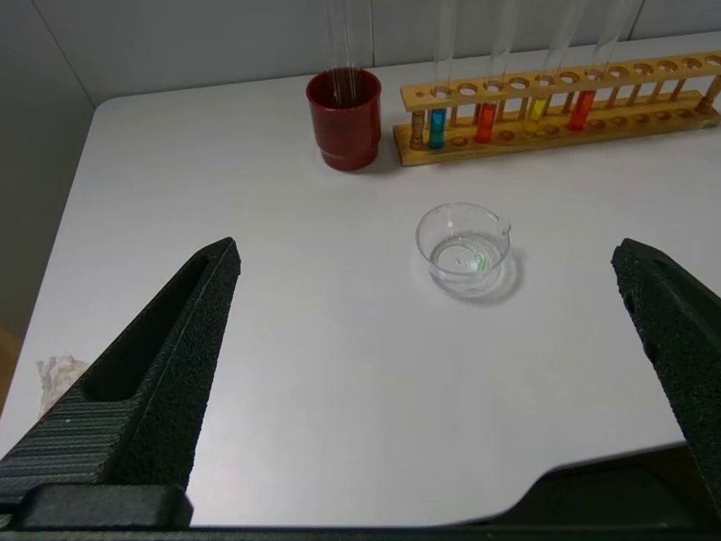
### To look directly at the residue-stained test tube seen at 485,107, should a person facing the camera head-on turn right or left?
left

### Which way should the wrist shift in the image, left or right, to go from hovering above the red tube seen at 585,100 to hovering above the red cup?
left

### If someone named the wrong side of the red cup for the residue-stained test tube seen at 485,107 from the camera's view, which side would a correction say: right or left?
right

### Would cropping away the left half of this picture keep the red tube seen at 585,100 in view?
yes

